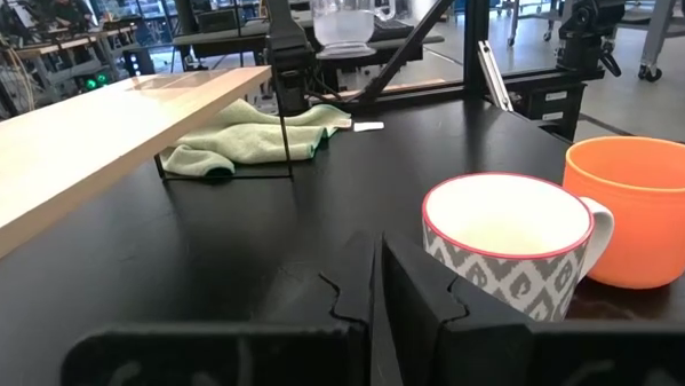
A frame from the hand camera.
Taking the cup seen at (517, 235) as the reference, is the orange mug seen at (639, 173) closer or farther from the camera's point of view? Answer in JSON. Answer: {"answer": "farther"}
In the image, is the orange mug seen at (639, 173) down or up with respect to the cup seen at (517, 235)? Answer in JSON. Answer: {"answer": "up"}
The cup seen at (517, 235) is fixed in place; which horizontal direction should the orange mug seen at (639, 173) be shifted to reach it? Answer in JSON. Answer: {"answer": "left"}
